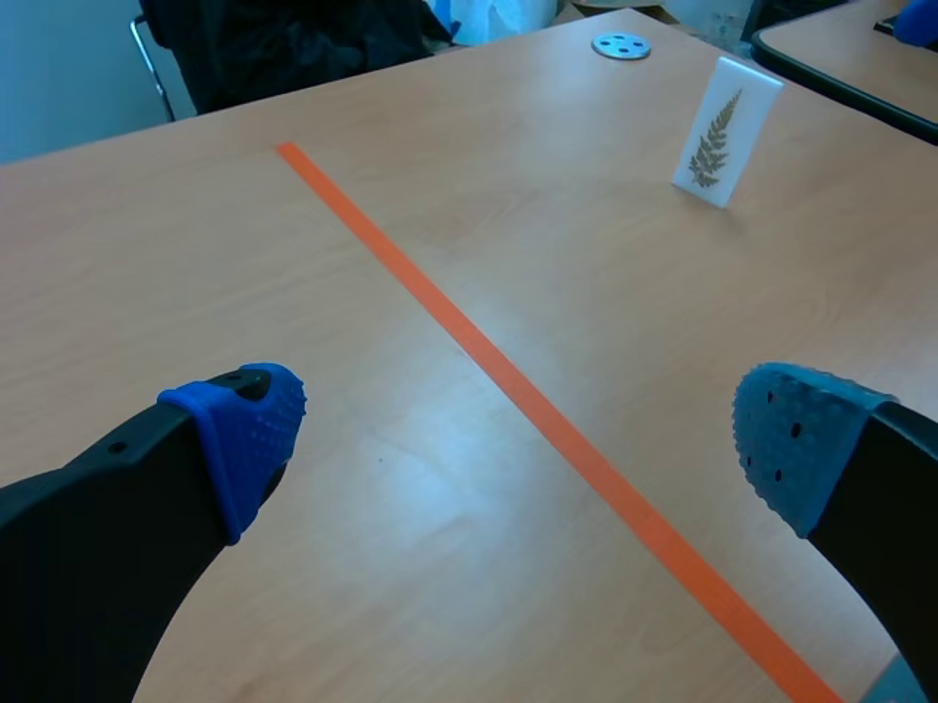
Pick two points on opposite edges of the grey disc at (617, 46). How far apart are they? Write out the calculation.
True size ≈ 7.5 cm
Edge pixels: (592, 46), (650, 46)
Size in pixels = 650 − 592 = 58 px
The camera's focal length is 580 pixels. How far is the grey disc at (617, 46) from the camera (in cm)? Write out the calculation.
Distance from the camera = focal length × true size ÷ size in pixels = 580 × 7.5 ÷ 58 = 75.0 cm
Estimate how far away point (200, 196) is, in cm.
49.1
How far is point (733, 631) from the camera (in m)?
0.288
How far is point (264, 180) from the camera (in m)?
0.510
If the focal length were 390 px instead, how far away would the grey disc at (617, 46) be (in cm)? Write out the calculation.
Distance from the camera = focal length × true size ÷ size in pixels = 390 × 7.5 ÷ 58 = 50.4 cm
